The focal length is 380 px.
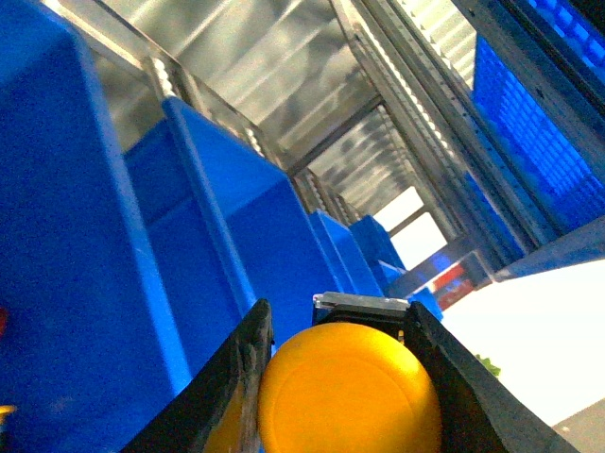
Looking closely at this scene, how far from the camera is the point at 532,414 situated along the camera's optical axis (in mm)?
64

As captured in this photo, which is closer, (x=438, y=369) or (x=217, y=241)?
(x=438, y=369)

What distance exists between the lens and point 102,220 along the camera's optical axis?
10.91 inches

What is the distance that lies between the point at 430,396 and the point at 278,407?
0.100ft

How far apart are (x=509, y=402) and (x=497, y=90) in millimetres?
620

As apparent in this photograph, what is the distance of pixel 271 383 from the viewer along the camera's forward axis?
0.077 meters

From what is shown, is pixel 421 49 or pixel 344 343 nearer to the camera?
pixel 344 343

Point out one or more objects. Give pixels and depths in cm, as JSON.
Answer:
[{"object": "yellow button", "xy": [350, 396], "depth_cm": 7.4}]

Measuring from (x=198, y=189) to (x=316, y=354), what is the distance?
14.23 inches

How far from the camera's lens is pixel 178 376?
22.9 centimetres

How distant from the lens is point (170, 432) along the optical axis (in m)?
0.061

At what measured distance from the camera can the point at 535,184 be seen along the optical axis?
62.0cm

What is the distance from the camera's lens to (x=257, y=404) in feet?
0.261

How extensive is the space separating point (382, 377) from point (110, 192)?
0.269m

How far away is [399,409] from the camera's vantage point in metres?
0.073

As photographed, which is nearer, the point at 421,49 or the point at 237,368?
the point at 237,368

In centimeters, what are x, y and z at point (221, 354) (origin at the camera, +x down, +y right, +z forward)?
(2.5, -1.6, 7.6)

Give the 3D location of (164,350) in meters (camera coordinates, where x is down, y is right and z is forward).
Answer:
(0.073, -0.085, 0.231)
